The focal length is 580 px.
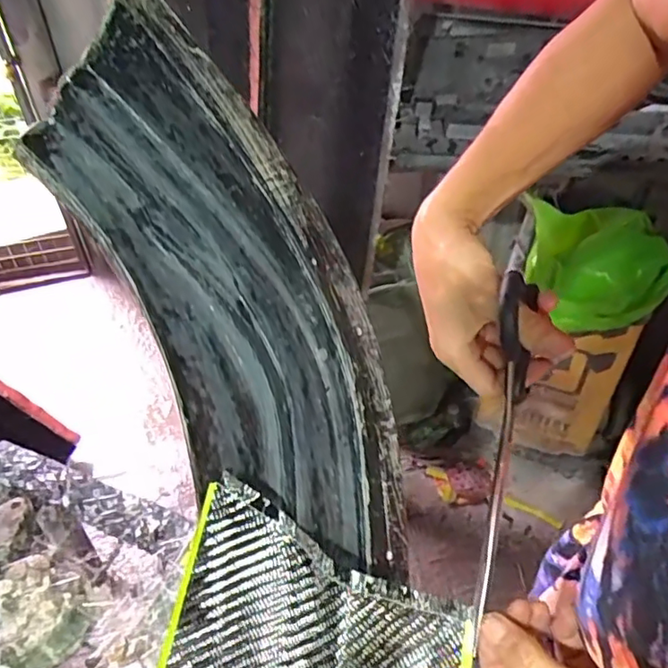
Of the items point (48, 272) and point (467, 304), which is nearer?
point (467, 304)

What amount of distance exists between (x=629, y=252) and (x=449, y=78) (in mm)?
474

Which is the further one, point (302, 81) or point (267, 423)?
point (302, 81)

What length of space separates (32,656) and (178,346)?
0.995 ft

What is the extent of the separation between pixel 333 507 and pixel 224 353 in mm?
136

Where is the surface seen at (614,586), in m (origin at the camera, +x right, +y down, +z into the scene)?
(0.171, 0.154, 0.358)

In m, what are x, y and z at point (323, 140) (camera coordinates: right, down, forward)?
(-0.020, -0.369, 1.101)

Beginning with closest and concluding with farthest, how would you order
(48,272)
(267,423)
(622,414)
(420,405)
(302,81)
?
1. (267,423)
2. (302,81)
3. (622,414)
4. (420,405)
5. (48,272)

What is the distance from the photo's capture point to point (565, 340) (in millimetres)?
344

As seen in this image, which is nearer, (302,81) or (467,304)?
(467,304)

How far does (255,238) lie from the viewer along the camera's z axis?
420 mm

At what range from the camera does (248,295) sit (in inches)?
16.09

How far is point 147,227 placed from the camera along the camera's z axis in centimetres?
43.4

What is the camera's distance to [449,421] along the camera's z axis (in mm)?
1709

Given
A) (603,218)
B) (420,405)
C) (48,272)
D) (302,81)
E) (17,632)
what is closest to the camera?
(17,632)

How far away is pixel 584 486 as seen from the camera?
59.84 inches

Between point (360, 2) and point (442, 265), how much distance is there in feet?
2.399

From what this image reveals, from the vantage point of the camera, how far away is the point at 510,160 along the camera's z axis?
0.400 metres

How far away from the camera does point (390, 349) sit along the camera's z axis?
1.501m

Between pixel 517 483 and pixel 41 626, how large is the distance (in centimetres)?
132.2

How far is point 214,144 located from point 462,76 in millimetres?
848

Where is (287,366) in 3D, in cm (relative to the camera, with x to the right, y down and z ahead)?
(-3.2, 2.3, 40.0)

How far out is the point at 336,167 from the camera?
1166 mm
